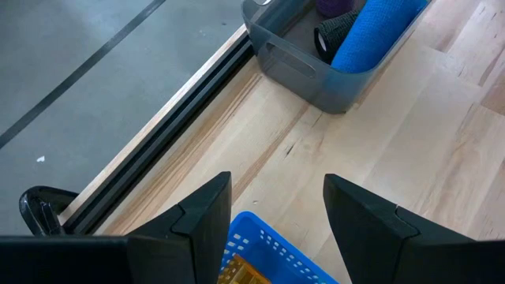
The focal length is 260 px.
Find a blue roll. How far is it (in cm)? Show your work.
Pixel: (377, 29)
Edges: (358, 16), (392, 44)
Apparent size = √((392 - 358)² + (44 - 16)²) = 44 px
Physical size ≈ 4.3 cm
Distance from the camera = focal length · physical size / apparent size = 260 · 4.3 / 44 = 25.4 cm
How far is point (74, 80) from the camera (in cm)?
149.7
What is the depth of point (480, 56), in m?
0.283
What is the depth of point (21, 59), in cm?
161.5
